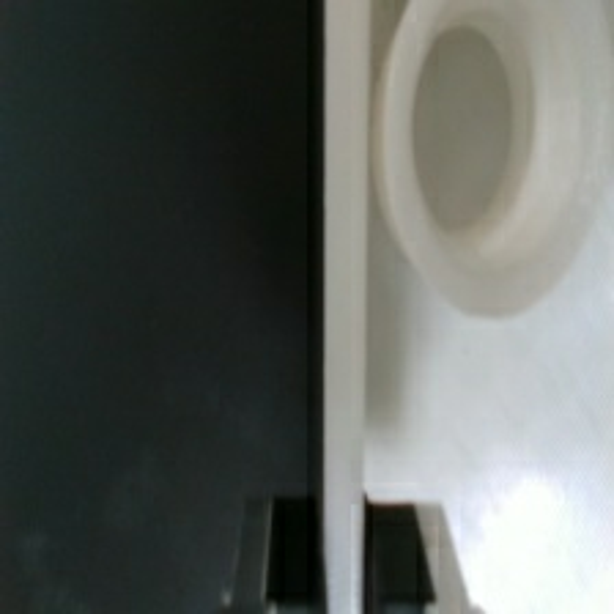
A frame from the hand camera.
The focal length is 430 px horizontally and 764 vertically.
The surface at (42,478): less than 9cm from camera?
No.

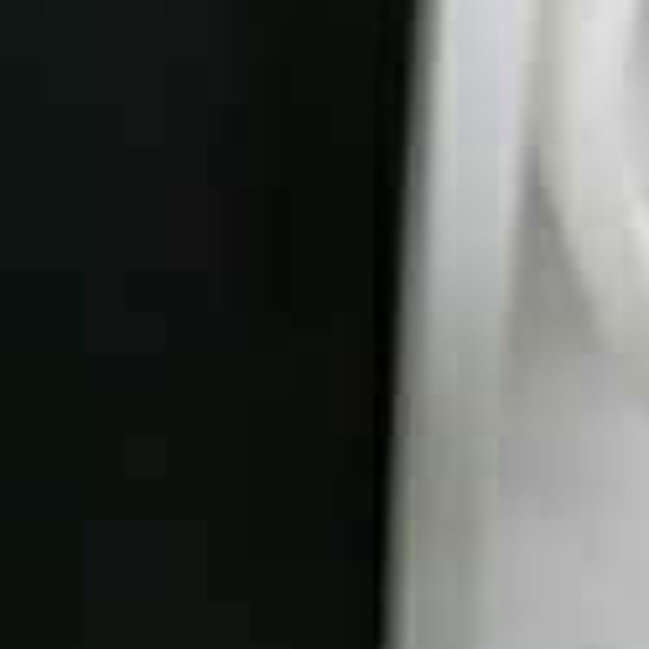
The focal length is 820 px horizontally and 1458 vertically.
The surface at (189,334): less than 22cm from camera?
Yes.

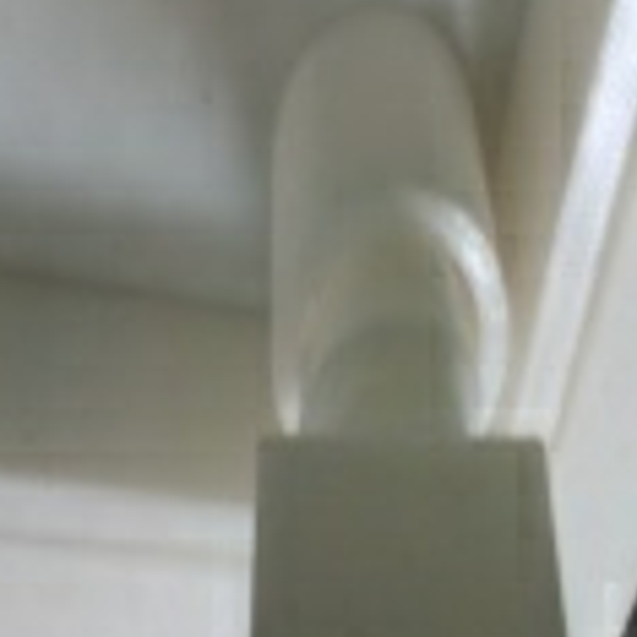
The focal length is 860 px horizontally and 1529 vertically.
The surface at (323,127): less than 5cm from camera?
No.

